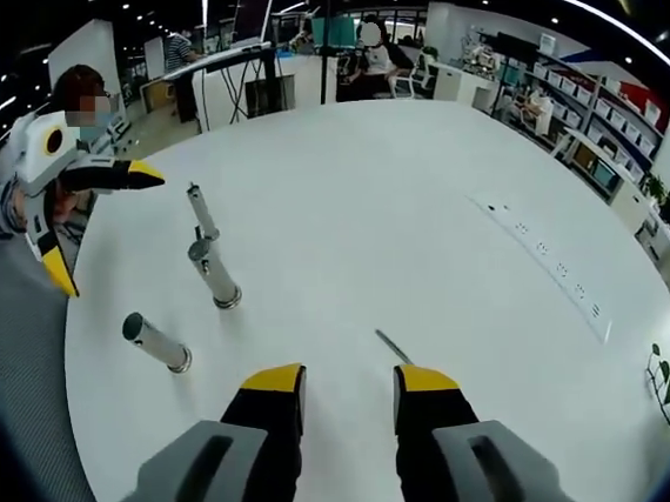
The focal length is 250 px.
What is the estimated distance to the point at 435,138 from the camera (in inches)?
17.65

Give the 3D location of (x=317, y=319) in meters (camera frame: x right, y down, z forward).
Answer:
(-0.013, 0.054, 0.190)

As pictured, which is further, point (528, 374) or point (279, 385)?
point (528, 374)

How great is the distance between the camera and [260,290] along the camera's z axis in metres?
0.206

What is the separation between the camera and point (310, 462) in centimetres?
11.8

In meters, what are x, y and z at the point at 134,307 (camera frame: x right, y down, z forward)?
(-0.199, 0.054, 0.183)

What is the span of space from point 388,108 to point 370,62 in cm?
182.4

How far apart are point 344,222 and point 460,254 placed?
128mm

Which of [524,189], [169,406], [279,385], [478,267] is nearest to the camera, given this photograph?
[279,385]

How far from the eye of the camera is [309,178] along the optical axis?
0.321 meters

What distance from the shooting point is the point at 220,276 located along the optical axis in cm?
16.7

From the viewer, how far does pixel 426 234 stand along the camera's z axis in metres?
0.257

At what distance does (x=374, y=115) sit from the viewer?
512mm

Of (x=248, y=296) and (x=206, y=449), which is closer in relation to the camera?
(x=206, y=449)

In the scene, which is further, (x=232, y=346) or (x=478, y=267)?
(x=478, y=267)

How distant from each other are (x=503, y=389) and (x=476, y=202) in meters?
0.249

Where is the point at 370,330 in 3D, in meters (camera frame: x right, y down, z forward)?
(0.028, 0.062, 0.185)

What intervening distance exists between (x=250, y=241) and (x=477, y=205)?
293 millimetres

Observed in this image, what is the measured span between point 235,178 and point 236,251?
14.2cm

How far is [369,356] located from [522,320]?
16.0 cm

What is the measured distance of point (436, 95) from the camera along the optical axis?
262.9cm

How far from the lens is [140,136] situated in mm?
2513

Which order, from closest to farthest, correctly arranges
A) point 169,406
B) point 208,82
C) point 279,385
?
point 279,385 → point 169,406 → point 208,82
